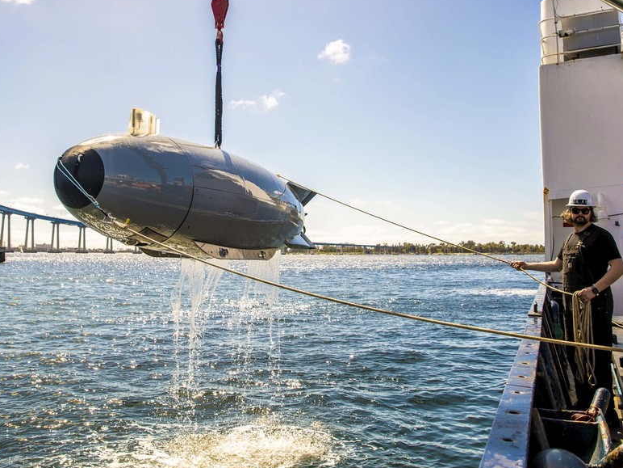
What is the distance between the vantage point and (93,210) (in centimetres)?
497

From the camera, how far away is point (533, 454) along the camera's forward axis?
3.59 metres

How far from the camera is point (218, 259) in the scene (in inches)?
239

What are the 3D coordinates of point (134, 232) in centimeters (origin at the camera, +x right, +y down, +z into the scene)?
(-190, -2, 516)

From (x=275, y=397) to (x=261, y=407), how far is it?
0.76 m

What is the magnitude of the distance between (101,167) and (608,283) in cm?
560

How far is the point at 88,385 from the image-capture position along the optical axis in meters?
11.7

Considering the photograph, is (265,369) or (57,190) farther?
(265,369)

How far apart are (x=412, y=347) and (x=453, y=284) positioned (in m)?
35.7

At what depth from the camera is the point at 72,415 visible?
380 inches

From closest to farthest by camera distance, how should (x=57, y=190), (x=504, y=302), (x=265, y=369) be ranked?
1. (x=57, y=190)
2. (x=265, y=369)
3. (x=504, y=302)

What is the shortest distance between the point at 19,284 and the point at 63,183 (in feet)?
164

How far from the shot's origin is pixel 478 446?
28.2 ft

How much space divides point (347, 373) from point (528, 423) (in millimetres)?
10300

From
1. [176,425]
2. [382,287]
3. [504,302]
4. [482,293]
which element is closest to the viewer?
[176,425]

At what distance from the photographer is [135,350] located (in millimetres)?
16016

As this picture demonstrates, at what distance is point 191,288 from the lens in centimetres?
758

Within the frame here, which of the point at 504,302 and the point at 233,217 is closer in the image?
the point at 233,217

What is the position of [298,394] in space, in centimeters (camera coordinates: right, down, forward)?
(-31, 362, 1123)

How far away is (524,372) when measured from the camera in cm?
477

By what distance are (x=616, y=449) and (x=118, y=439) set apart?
788cm

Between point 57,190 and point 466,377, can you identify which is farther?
point 466,377

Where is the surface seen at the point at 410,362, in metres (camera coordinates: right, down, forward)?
(2.79, 3.67, 14.58)
